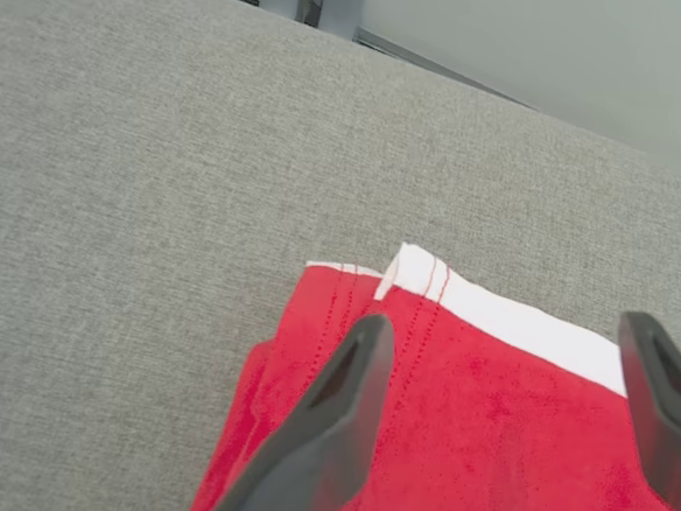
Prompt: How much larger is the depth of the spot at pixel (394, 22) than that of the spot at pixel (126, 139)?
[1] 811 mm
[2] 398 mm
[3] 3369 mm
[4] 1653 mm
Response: 2

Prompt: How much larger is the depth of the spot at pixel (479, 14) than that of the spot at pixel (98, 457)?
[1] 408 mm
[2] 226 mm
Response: 1

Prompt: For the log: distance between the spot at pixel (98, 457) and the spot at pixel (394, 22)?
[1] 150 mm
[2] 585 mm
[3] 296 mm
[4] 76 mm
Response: 2

